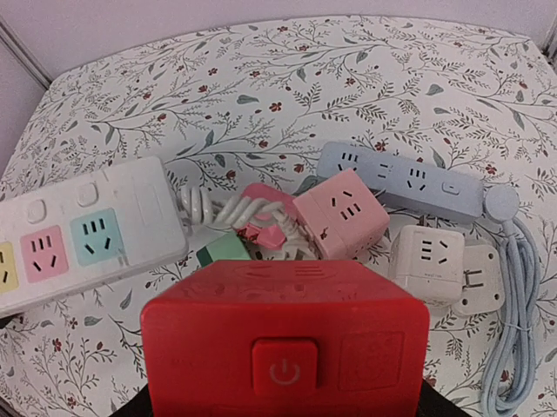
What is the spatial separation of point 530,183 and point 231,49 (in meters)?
0.481

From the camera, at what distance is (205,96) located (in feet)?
1.318

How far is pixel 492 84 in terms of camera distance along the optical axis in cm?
33.5

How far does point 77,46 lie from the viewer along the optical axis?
50.3cm

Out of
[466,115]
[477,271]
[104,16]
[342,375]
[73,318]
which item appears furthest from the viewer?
[104,16]

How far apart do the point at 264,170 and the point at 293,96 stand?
0.117 meters

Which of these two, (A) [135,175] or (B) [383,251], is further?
(B) [383,251]

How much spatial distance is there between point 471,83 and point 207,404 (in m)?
0.464

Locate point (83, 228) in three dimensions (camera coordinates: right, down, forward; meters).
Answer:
(-0.129, 0.014, 0.166)

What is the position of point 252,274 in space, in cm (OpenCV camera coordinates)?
(-0.7, 1.9, 8.0)

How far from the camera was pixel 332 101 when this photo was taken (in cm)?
35.8

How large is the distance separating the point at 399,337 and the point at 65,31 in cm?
77.1

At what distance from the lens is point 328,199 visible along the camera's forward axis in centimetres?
23.8

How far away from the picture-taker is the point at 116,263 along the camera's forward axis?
16.9 centimetres

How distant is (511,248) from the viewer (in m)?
0.214

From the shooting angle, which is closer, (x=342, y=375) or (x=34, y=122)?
(x=342, y=375)

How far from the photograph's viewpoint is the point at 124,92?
454mm

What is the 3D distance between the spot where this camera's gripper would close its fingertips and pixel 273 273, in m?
0.036

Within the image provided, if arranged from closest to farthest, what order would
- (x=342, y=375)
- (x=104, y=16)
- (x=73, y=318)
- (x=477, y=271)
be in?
(x=342, y=375), (x=477, y=271), (x=73, y=318), (x=104, y=16)

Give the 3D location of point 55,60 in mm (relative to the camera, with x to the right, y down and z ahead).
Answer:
(-560, -367, 530)

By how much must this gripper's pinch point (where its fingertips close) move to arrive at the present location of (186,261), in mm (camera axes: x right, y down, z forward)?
(-99, 5, 207)

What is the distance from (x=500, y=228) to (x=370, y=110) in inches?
8.18

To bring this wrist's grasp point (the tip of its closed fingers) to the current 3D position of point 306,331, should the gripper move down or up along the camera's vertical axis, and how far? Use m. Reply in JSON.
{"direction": "up", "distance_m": 0.030}

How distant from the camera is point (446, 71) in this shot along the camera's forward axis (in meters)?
0.355

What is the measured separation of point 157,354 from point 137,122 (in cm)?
44.1

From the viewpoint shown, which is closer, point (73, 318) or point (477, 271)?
point (477, 271)

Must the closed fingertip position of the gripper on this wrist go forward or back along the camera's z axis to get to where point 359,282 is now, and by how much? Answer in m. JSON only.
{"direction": "back", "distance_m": 0.024}
